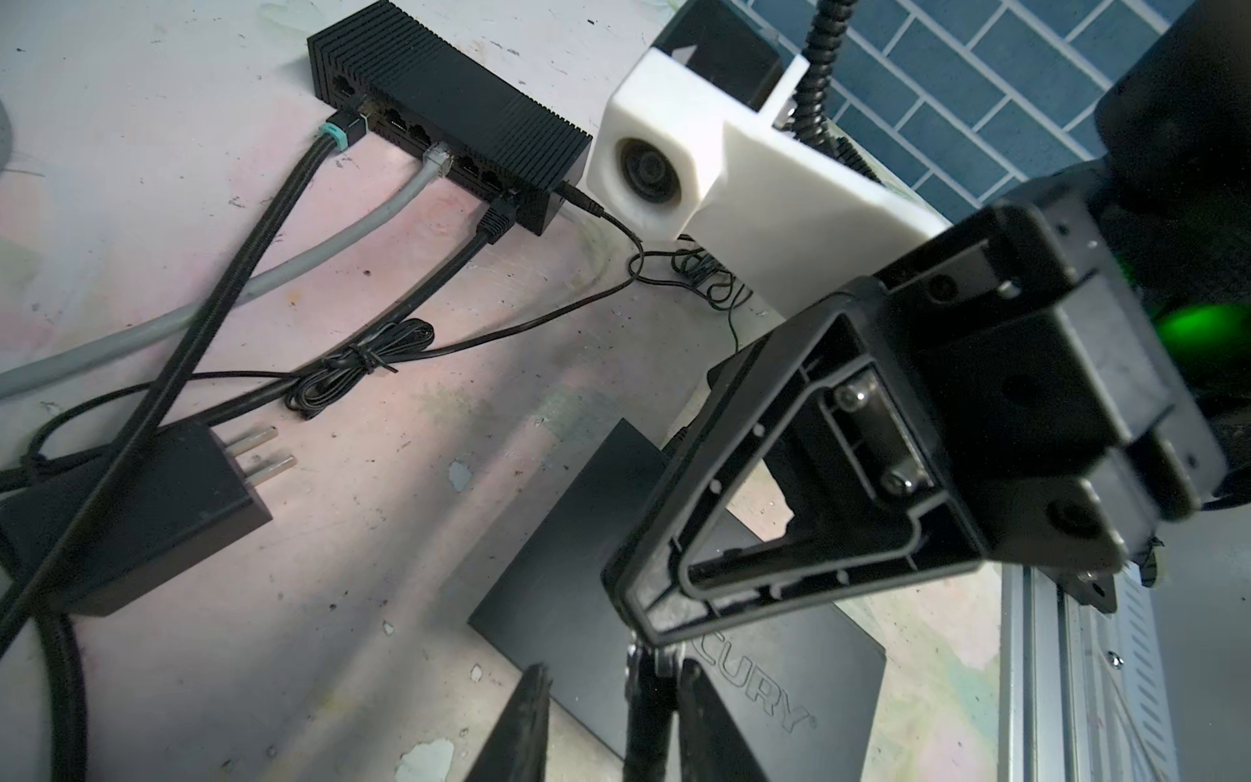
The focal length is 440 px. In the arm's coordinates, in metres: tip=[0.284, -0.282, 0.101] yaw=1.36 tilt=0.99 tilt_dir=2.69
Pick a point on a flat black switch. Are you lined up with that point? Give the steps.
Flat black switch: pixel (562, 588)
Spot straight below the gripper: (605, 677)
Gap right in the picture ~ 0.007 m, after correcting for the viewing angle (in raw pixels, the point is left of the landing spot)
Gap up in the picture ~ 0.027 m
Picture right, in the arm's axes = (cos(yaw), sin(yaw)) = (cos(1.36), sin(1.36)) = (0.209, 0.978)
Picture up, in the arm's axes = (-sin(yaw), cos(yaw)) = (-0.978, 0.209)
Move = gap right * picture right + gap up * picture up = 0.007 * (0.209, 0.978) + 0.027 * (-0.978, 0.209) = (-0.025, 0.012) m
Goal = tip + move = (0.284, -0.282) + (-0.025, 0.012) = (0.259, -0.270) m
Distance to move = sqrt((-0.025)**2 + 0.012**2) = 0.028 m
Lined up (within 0.02 m)? 0.028 >= 0.02, so no
